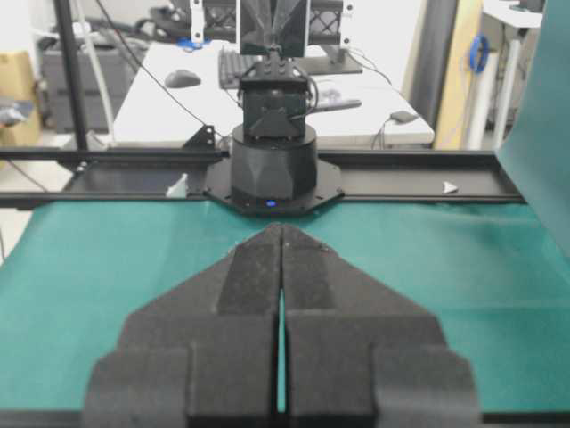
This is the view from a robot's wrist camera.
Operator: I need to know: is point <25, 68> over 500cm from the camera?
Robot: no
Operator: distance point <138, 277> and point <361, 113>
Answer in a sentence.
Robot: The segment joining point <138, 277> and point <361, 113> has a length of 72.2cm.
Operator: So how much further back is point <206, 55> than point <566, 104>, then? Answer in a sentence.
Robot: Along the optical axis, point <206, 55> lies beyond point <566, 104> by 102.7cm.
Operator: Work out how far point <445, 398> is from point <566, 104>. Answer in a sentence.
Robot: The real-world distance between point <445, 398> and point <566, 104> is approximately 62.5cm.
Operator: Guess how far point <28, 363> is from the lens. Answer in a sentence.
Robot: The depth of point <28, 363> is 53.2cm.
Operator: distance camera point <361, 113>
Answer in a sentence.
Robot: From where the picture was taken, point <361, 113> is about 122.6cm away.
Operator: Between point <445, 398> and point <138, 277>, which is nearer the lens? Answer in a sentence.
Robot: Looking at point <138, 277> and point <445, 398>, the camera sits closer to point <445, 398>.
